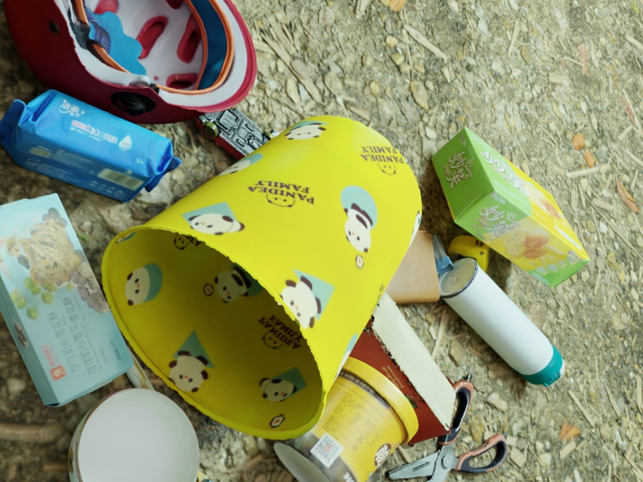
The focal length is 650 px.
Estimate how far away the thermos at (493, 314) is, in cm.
89.8
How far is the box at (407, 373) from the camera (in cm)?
74.5
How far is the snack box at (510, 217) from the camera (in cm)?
90.6
